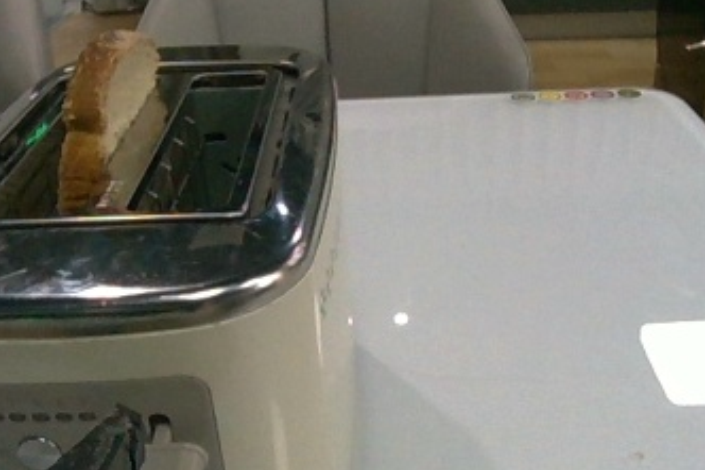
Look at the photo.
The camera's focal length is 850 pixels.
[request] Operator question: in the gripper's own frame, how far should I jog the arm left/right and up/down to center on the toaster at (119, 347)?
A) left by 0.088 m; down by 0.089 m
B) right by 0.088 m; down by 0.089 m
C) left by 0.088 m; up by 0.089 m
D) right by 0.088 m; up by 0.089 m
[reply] A
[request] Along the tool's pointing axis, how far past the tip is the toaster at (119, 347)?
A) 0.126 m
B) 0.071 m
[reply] A
